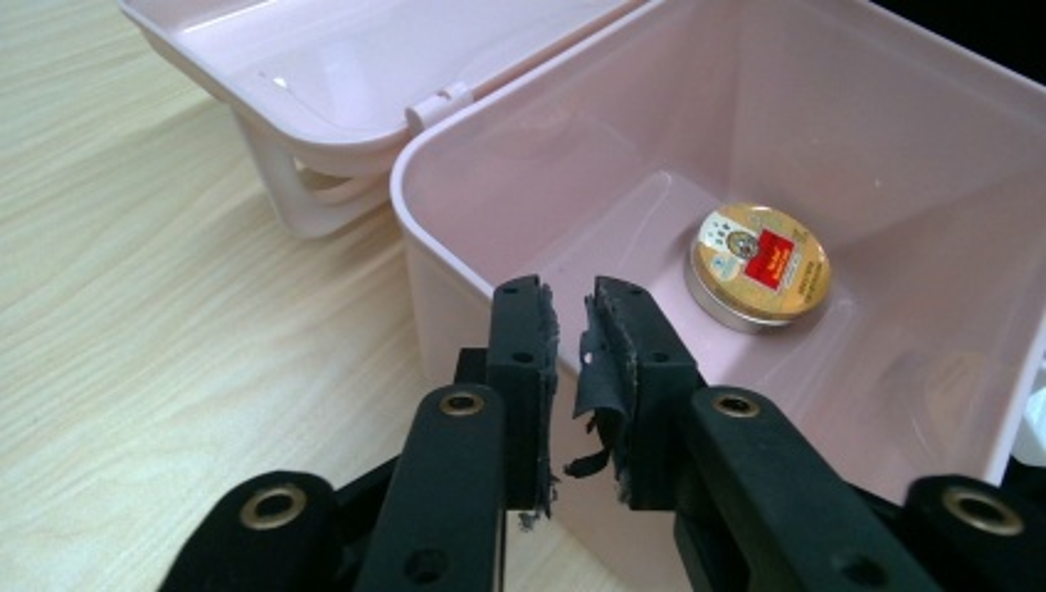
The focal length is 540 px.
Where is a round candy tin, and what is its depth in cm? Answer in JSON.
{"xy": [756, 270], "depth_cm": 26.7}
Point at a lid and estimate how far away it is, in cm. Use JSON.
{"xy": [329, 65], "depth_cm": 21.9}
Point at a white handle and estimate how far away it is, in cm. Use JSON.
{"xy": [314, 210], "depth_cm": 24.5}
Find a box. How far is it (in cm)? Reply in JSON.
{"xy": [793, 104], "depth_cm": 26.0}
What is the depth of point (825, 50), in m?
0.236
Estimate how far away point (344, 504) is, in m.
0.065
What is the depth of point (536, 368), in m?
0.078
